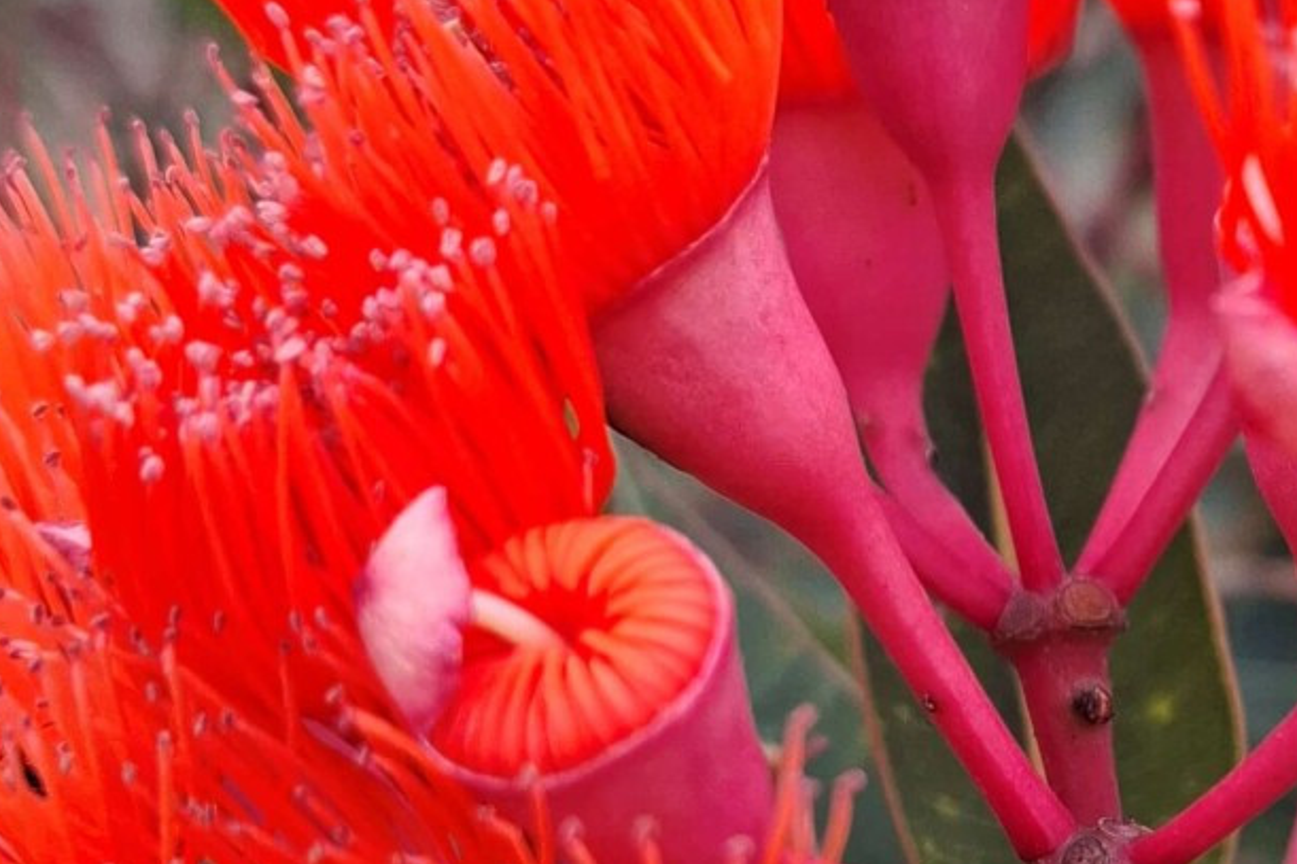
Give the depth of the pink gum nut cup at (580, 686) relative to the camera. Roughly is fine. 14 centimeters
